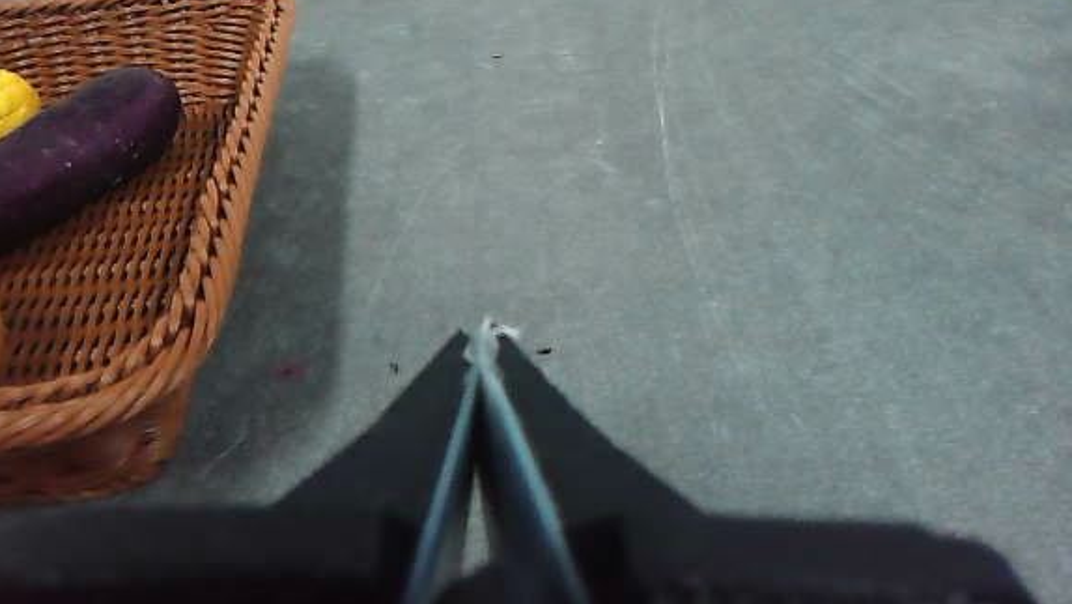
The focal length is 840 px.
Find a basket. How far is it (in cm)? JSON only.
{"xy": [114, 300], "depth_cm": 31.1}
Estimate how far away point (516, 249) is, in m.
0.347
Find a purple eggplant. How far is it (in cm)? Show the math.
Location: (86, 143)
Endpoints: (10, 134), (61, 221)
Size in pixels = √((61 − 10)² + (221 − 134)²) = 101 px
True size ≈ 3.8 cm
Depth = focal length × true size / size in pixels = 840 × 3.8 / 101 = 31.6 cm
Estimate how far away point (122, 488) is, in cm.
25.4
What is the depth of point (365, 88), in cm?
47.3
